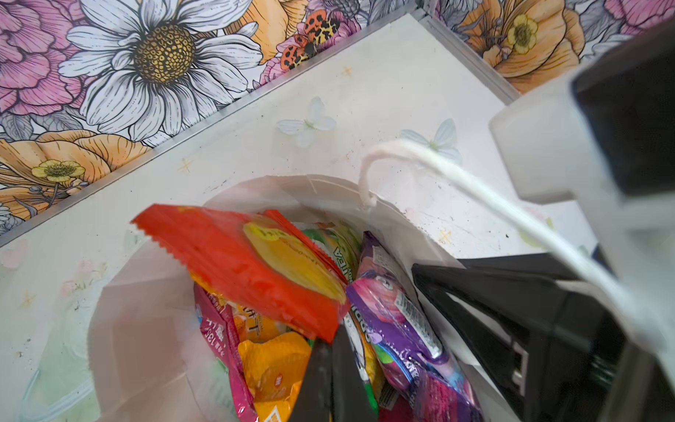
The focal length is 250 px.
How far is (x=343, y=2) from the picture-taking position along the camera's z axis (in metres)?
0.496

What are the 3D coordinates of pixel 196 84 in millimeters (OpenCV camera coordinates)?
(-269, -225, 456)

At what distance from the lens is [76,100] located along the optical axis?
0.372m

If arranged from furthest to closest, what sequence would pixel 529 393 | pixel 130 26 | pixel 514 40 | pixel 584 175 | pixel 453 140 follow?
pixel 514 40 > pixel 453 140 > pixel 130 26 > pixel 529 393 > pixel 584 175

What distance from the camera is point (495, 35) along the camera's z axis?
515 mm

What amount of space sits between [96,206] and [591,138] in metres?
0.657

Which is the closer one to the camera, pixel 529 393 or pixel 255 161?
pixel 529 393

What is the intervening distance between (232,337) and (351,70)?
51.2 cm

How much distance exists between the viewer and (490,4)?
49.1 centimetres

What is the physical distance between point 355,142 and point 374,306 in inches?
14.48

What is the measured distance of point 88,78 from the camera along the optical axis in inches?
14.11

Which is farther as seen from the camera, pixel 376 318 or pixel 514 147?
pixel 376 318

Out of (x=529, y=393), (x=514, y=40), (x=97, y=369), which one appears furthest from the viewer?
(x=514, y=40)

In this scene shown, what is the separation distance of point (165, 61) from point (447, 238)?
0.541 metres

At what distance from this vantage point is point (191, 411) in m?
0.169

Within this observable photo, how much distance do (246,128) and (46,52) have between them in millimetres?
273

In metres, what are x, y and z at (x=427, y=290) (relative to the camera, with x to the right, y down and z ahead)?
(0.054, 0.045, 0.153)

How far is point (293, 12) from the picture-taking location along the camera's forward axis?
455 millimetres

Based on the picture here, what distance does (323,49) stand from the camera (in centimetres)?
56.2

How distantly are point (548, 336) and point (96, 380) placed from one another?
208 millimetres

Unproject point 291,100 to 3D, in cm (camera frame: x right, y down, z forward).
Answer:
(-9.6, -21.6, 50.5)

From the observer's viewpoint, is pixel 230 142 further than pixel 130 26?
Yes

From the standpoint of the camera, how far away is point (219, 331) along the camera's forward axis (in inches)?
7.64
